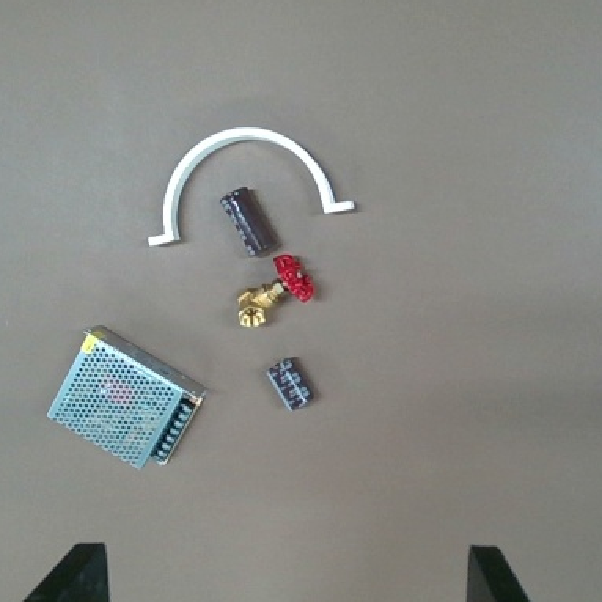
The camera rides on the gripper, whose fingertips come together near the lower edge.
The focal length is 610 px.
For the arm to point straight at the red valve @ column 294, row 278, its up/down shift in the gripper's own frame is 9.2 centimetres up.
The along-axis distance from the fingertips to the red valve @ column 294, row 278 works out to 41.2 centimetres.
